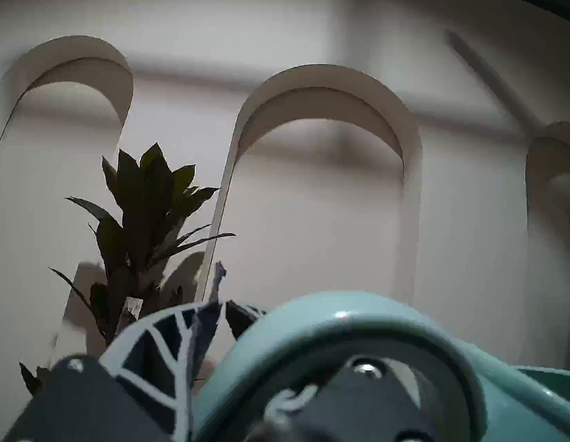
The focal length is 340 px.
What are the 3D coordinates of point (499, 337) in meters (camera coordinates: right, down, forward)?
(0.852, 0.459, 1.307)

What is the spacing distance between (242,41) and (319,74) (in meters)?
0.407

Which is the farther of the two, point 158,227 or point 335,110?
point 335,110

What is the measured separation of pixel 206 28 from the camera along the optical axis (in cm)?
152.8

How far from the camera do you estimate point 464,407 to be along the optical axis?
9.7 cm

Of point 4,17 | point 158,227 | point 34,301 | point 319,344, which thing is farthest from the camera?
point 4,17

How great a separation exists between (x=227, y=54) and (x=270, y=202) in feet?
2.400

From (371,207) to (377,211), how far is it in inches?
1.43

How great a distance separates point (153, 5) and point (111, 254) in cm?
135.8

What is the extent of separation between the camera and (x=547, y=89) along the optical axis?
63.81 inches

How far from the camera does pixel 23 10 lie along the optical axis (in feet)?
4.844

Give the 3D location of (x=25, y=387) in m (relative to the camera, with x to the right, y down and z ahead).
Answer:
(-1.112, 0.749, 1.211)

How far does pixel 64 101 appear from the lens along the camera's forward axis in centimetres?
157.1

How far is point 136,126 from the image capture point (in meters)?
1.371

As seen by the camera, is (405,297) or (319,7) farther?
(319,7)

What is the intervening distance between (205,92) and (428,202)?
106.7 cm

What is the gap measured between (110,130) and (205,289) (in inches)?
37.03

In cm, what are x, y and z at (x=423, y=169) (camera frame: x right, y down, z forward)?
(58.6, -21.3, 144.2)

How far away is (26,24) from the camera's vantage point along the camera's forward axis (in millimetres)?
1453

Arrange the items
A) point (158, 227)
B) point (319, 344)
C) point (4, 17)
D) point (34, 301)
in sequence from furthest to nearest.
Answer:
point (4, 17) → point (34, 301) → point (158, 227) → point (319, 344)

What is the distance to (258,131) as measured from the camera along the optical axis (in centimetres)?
163.2

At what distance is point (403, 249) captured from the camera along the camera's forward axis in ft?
4.856
